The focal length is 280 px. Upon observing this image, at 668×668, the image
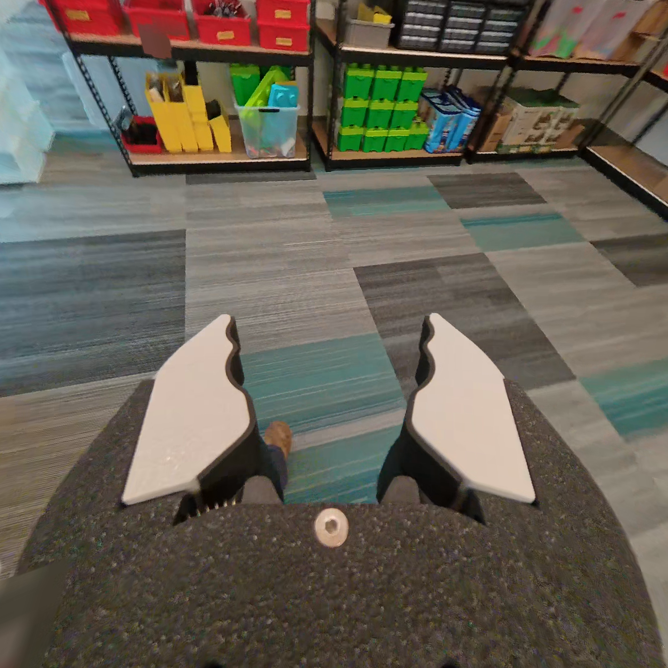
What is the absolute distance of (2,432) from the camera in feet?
3.325

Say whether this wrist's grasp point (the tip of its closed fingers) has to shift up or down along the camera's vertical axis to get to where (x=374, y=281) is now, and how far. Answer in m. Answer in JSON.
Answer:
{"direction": "up", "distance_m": 0.290}

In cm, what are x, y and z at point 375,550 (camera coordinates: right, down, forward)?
(0.7, 3.6, 4.7)

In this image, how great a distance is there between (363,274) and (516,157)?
216.6 centimetres

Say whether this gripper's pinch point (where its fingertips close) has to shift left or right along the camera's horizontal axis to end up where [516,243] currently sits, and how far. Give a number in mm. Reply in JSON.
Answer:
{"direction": "right", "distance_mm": 1266}

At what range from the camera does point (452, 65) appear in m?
1.814

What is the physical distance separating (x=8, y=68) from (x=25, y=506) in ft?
8.277

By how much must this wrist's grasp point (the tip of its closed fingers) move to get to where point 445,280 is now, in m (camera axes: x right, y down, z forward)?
(0.669, -0.309, 1.530)

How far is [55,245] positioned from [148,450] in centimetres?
208.9

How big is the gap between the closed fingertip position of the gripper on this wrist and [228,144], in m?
2.359

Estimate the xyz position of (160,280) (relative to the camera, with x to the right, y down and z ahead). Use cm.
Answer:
(-89.7, -27.4, 144.9)

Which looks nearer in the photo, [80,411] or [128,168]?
[80,411]

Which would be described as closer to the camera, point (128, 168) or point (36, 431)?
point (36, 431)

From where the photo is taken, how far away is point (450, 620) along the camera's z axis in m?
0.040

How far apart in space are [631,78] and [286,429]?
3.723 m

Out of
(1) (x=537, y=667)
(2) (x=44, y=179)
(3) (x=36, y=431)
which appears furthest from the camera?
(2) (x=44, y=179)

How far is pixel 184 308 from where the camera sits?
137.7cm

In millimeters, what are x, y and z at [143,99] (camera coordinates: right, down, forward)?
(-1371, -1690, 2021)

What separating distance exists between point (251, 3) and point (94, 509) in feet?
9.320

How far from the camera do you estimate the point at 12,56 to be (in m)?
1.774

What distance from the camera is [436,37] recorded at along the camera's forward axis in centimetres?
169.9

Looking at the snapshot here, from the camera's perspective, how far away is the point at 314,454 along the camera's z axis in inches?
42.77

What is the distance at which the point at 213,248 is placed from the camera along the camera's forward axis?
1610 millimetres

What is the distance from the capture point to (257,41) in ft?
5.138

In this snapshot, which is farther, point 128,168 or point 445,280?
point 128,168

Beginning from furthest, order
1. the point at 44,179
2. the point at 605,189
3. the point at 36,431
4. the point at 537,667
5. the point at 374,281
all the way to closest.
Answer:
the point at 605,189
the point at 44,179
the point at 374,281
the point at 36,431
the point at 537,667

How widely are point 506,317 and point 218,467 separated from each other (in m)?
1.812
